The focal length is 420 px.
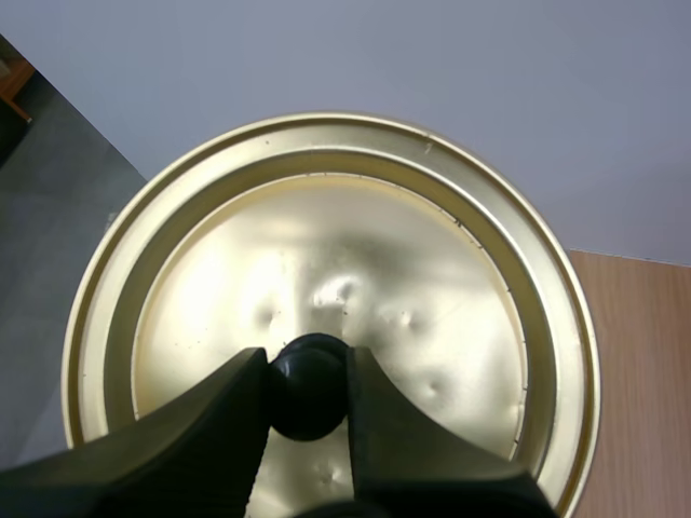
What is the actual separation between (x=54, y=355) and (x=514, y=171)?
1.455 metres

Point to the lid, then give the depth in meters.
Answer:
[432, 292], 0.156 meters

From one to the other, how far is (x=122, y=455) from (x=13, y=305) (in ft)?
5.662

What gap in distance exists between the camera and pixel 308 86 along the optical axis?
0.328m

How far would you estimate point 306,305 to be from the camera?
6.25 inches

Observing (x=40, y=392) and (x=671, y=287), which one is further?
(x=40, y=392)

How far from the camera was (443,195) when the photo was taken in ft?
0.522

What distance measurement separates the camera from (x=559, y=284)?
145mm

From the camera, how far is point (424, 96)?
31.0cm

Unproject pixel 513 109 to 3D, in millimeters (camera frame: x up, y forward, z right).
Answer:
(107, 301, 116)

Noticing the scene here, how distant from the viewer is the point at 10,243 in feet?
5.001

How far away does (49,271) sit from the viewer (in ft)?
4.715

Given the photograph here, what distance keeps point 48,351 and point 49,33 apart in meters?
1.271

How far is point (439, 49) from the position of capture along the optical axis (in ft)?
0.889

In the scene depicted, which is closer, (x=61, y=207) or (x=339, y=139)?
(x=339, y=139)

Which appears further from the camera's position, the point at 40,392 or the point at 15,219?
the point at 15,219

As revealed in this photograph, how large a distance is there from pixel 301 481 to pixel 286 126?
13.1 cm

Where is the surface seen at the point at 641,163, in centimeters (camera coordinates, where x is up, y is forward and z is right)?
(7.3, 31.9, 22.1)
